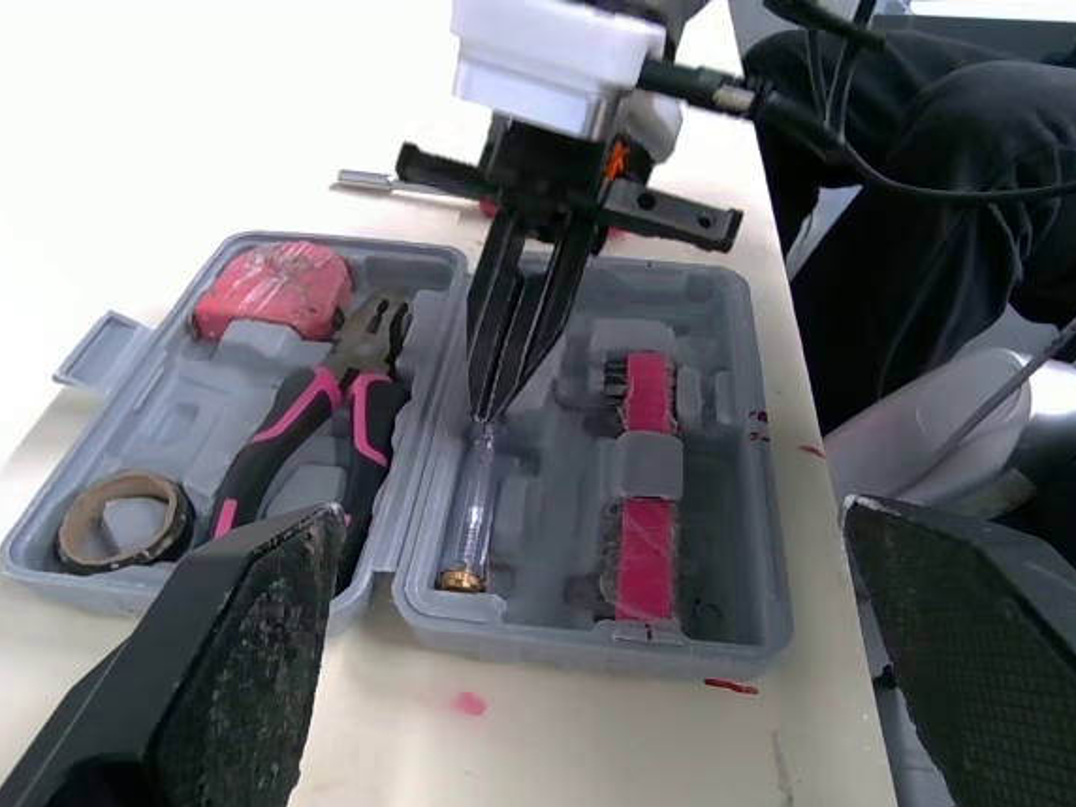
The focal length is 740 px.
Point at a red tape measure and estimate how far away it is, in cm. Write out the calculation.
Position in the image: (271, 296)
Endpoints: (205, 291), (350, 291)
Span in pixels = 350 - 205 = 145 px
Physical span ~ 5.9 cm
Depth = focal length * physical span / span in pixels = 740 * 5.9 / 145 = 30.1 cm
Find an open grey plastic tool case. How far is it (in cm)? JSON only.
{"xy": [723, 491], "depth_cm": 25.7}
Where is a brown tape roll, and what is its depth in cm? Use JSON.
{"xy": [119, 522], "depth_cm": 23.9}
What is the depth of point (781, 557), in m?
0.228
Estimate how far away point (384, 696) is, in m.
0.228
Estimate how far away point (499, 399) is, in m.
0.257
